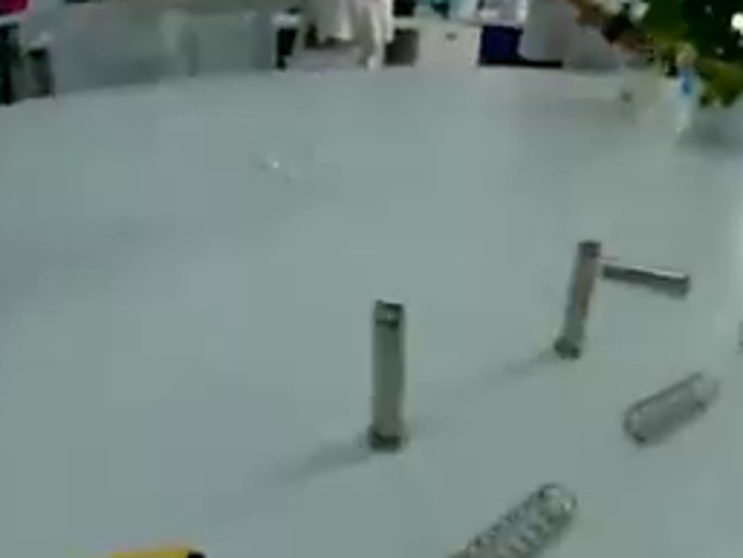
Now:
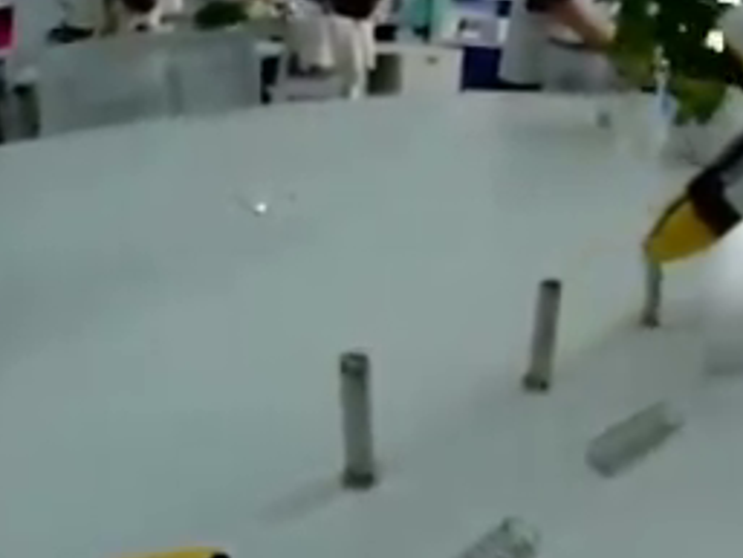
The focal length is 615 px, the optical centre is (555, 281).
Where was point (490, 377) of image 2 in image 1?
[519, 342]
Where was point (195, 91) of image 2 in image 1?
[211, 57]
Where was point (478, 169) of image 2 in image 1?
[501, 140]
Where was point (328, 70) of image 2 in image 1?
[345, 43]
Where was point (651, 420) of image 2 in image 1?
[687, 392]
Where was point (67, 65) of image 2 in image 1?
[81, 26]
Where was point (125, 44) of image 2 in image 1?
[141, 9]
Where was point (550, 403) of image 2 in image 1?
[582, 370]
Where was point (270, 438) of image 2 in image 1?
[290, 396]
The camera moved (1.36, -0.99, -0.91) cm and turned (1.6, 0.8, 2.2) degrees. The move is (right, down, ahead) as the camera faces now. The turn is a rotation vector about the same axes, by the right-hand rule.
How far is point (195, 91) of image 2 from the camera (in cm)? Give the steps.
Same point in image 1: (211, 57)
Lens distortion: too large to triangulate
Estimated depth ≈ 101.3 cm
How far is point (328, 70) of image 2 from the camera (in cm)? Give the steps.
Same point in image 1: (345, 43)
Lens distortion: too large to triangulate
Estimated depth ≈ 262.6 cm
